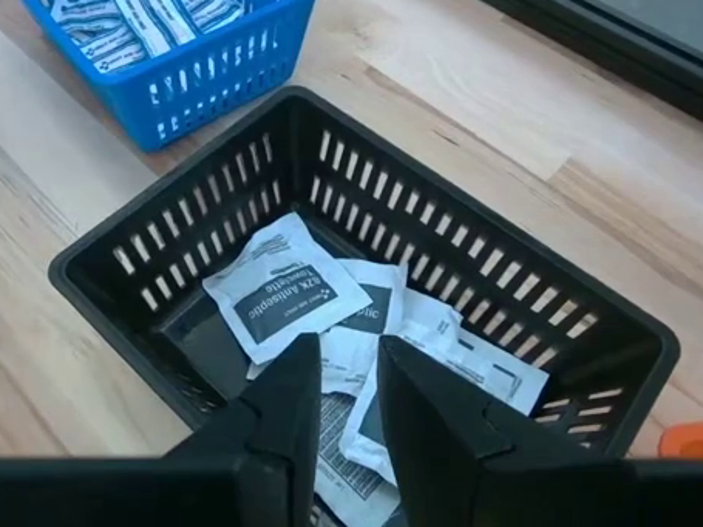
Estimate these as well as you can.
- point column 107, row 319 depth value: 13.8 centimeters
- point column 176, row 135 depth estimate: 23.2 centimeters
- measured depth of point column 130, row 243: 16.0 centimeters
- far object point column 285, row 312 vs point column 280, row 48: point column 280, row 48
